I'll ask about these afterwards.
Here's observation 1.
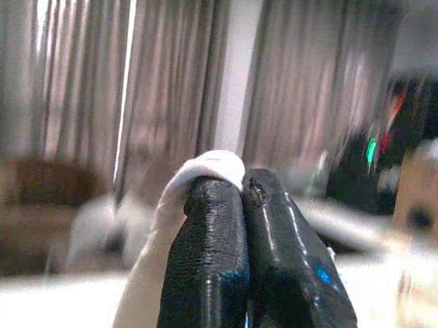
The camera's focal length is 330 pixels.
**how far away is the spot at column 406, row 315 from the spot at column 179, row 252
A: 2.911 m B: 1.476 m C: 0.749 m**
C

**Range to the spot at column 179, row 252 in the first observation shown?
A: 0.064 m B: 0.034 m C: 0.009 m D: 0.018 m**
A

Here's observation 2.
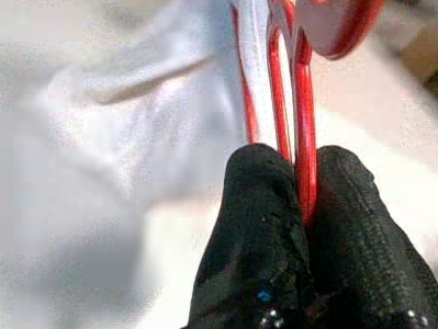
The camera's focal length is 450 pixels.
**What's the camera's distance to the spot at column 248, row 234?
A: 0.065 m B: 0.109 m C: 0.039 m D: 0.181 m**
A

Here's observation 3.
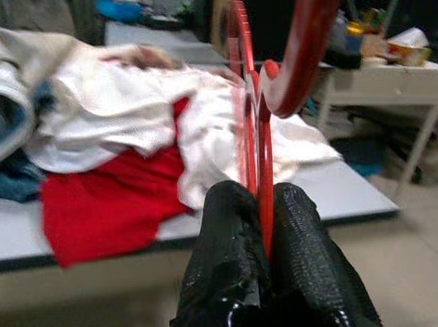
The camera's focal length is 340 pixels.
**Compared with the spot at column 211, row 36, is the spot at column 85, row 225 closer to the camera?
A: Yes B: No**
A

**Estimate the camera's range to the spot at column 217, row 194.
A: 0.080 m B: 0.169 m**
A

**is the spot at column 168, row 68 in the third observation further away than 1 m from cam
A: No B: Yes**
A

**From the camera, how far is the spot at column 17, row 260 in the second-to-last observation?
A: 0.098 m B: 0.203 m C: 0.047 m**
B

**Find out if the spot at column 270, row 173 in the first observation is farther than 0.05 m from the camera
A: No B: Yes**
B

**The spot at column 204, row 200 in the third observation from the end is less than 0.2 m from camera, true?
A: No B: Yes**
B

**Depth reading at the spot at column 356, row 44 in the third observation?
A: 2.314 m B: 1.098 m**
B

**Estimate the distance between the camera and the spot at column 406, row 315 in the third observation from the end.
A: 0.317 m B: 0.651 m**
B

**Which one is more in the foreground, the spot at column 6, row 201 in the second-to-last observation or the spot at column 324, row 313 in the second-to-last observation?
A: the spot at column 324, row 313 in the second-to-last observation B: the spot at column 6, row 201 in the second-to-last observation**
A

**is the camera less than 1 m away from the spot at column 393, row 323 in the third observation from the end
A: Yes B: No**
A

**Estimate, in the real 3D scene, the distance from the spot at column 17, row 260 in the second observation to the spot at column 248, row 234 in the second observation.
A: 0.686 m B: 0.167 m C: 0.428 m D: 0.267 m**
B

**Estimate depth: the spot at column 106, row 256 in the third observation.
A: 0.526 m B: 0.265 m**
B

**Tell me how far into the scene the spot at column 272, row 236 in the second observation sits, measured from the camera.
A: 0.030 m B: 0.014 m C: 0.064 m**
C

